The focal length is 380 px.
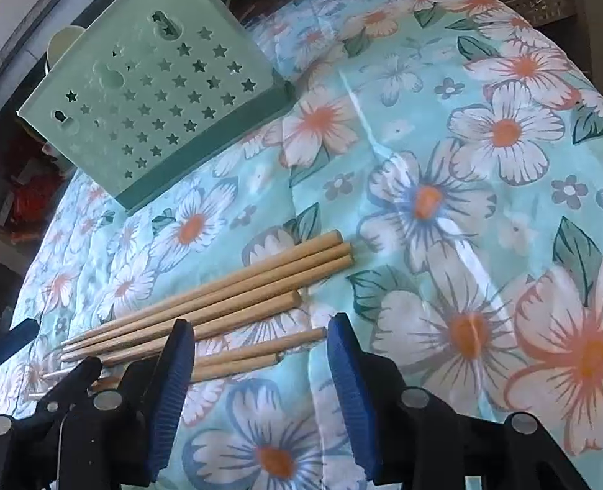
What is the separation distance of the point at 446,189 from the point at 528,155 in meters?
0.046

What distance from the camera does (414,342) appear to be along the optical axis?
0.456 ft

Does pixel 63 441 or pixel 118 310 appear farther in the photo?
pixel 118 310

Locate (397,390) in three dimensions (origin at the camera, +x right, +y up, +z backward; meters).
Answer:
(0.025, -0.036, -0.088)

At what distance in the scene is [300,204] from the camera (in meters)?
0.203

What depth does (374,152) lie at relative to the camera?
20.1 cm

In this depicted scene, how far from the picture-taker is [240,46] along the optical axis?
23.4 centimetres

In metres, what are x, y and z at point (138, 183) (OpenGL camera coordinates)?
(-0.140, 0.053, -0.306)

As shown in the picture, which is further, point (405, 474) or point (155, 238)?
point (155, 238)

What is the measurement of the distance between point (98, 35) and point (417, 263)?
0.818 ft

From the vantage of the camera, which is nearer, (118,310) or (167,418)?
(167,418)

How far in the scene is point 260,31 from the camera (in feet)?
1.319

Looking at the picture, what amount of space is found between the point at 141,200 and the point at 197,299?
0.160 m

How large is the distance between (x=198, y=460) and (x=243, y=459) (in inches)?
0.95

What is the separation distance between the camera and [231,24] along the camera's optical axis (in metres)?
0.229

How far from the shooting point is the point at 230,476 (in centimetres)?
13.8

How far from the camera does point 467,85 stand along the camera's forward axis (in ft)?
0.643
